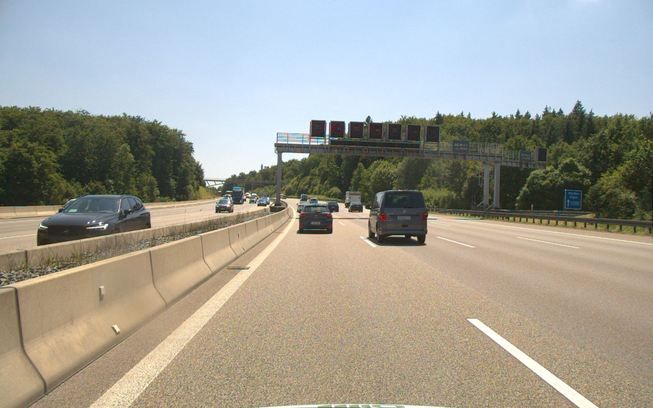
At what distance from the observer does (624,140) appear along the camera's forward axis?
7919 cm

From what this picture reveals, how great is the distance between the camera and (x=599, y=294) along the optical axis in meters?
9.39

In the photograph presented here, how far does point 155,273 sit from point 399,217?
41.4 feet

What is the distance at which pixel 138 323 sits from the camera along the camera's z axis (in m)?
6.52

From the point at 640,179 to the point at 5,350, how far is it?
4497 cm

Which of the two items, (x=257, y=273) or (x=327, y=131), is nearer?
(x=257, y=273)

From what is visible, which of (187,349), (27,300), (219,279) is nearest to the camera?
(27,300)

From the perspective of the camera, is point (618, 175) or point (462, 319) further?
point (618, 175)

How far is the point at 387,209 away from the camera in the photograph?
19.6 m

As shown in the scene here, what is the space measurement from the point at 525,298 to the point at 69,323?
22.0 feet

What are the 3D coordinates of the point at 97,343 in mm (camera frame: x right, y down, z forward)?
(-2275, 1320, 5317)

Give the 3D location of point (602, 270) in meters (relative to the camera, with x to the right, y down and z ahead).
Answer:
(6.24, 1.54, 12.65)

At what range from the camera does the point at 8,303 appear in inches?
162

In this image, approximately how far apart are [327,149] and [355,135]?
3130mm

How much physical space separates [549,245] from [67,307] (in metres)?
18.0

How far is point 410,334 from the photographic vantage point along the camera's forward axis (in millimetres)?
6463

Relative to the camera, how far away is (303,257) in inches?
604

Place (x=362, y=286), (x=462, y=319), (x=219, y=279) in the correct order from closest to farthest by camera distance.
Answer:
(x=462, y=319), (x=362, y=286), (x=219, y=279)

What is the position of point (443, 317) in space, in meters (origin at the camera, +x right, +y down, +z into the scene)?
(1.51, 1.50, 7.42)

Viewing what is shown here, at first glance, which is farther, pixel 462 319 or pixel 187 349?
pixel 462 319

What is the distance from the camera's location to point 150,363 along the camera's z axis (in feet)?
17.4

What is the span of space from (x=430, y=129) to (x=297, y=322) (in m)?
49.5

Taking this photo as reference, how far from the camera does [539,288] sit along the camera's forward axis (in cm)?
1002
